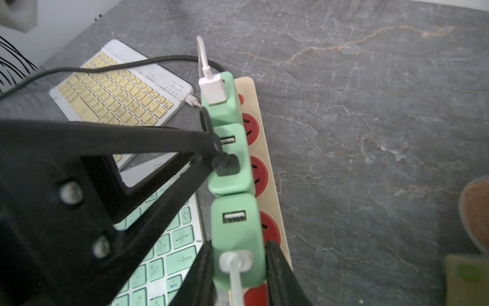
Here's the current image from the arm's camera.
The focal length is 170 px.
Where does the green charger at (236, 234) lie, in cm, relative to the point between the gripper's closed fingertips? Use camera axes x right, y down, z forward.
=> [-0.2, -1.3, -1.0]
